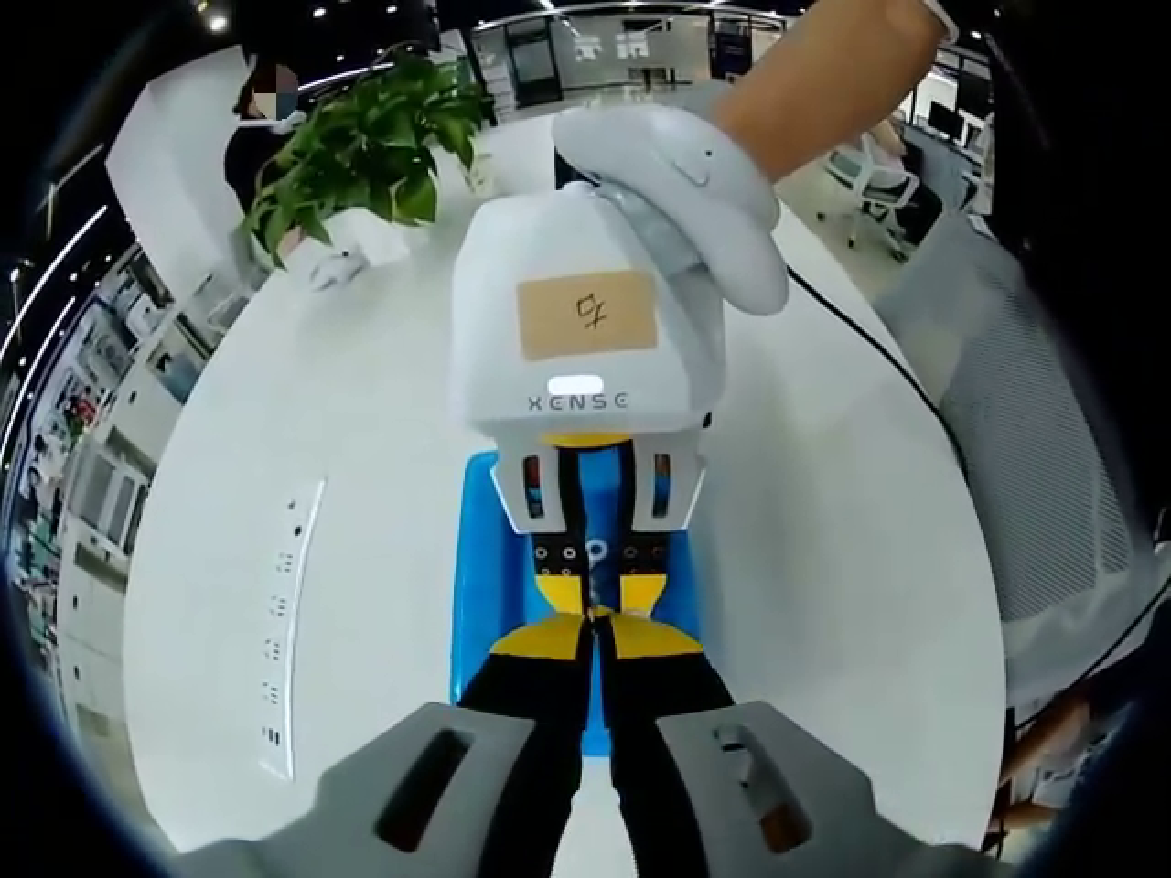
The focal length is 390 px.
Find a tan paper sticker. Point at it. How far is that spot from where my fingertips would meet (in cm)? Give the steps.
Where the fingertips would meet: pixel (604, 622), depth ≈ 11.6 cm
Tan paper sticker: pixel (599, 311), depth ≈ 6.9 cm
Ahead = object depth − fingertip depth = 6.9 − 11.6 = -4.7 cm
Right of the fingertips ≈ -0.2 cm
Down from the fingertips ≈ -8.2 cm
Distance = √(ahead² + right² + down²) = √((-4.7)² + (-0.2)² + (-8.2)²) = 9.5 cm
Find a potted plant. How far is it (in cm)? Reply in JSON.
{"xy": [355, 163], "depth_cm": 32.2}
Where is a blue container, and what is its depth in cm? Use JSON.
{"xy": [498, 599], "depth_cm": 21.9}
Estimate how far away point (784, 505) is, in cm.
23.6
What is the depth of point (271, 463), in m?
0.320
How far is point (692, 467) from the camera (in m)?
0.148
